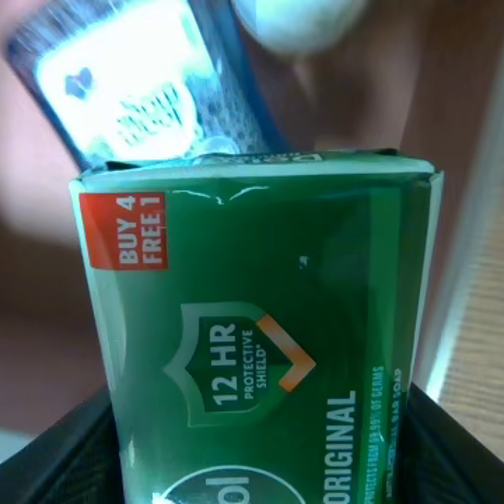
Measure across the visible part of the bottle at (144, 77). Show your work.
Actual span ≈ 7.5 cm
Edge pixels: (26, 89), (249, 68)
Apparent span = √((249 - 26)² + (89 - 68)²) = 224 px
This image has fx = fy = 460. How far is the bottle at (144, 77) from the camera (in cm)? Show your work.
Distance from the camera = focal length × actual span / apparent span = 460 × 7.5 / 224 = 15.4 cm
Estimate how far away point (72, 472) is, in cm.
6.3
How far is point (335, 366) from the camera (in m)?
0.07
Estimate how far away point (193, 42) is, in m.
0.14
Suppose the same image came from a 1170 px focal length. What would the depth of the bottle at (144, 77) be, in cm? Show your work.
Distance from the camera = focal length × actual span / apparent span = 1170 × 7.5 / 224 = 39.2 cm
